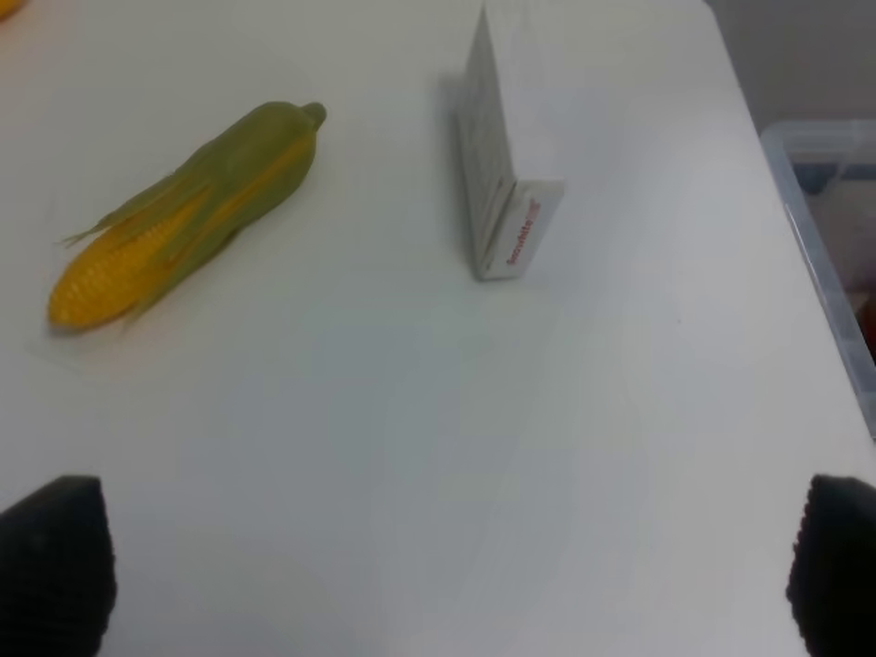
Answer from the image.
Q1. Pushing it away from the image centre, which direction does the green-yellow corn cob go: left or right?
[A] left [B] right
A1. A

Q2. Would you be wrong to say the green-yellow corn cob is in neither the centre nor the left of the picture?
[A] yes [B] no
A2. A

